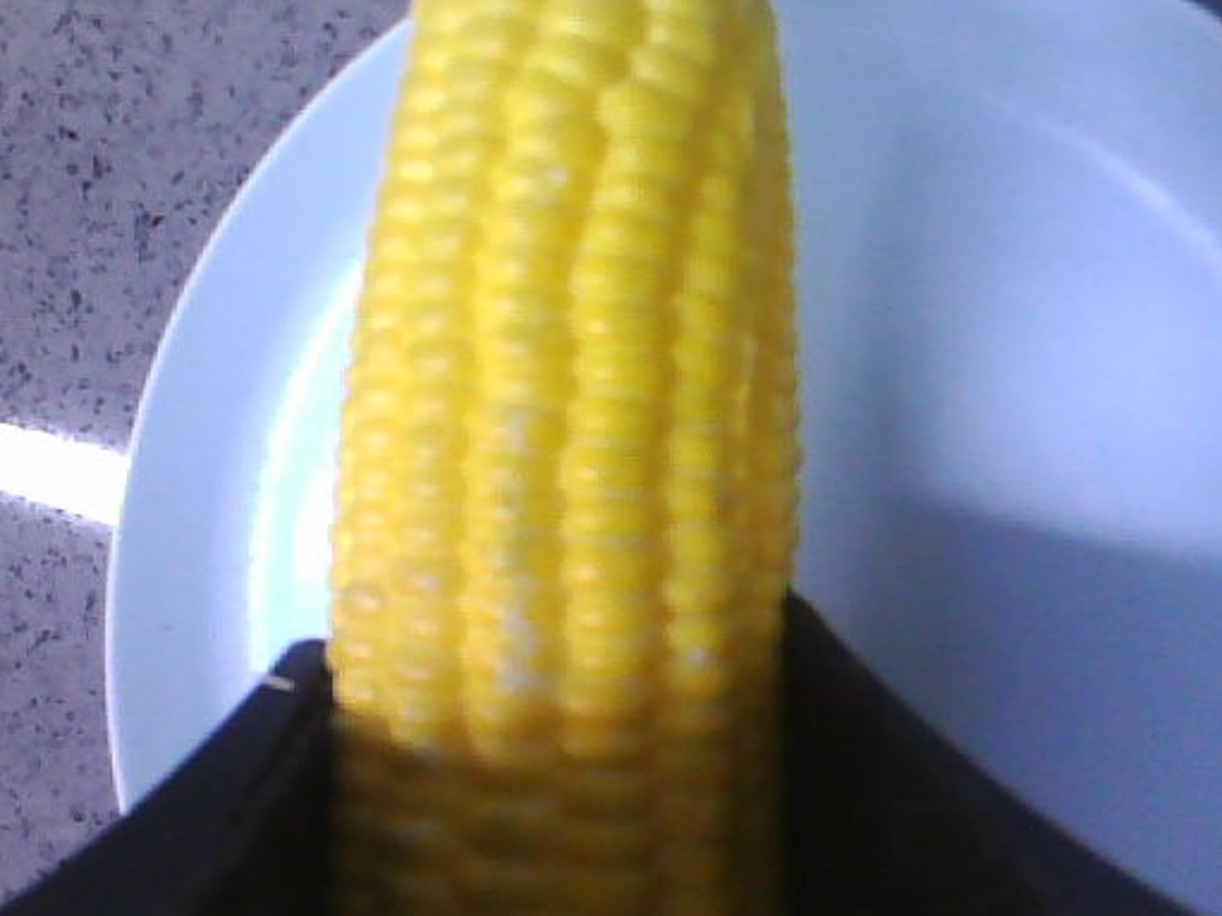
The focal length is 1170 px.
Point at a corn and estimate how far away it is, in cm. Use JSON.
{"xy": [565, 534], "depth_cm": 8.9}
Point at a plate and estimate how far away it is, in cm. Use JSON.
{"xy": [1055, 171], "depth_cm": 13.1}
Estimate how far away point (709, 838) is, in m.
0.077
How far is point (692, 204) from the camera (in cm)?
9.5
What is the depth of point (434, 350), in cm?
9.3
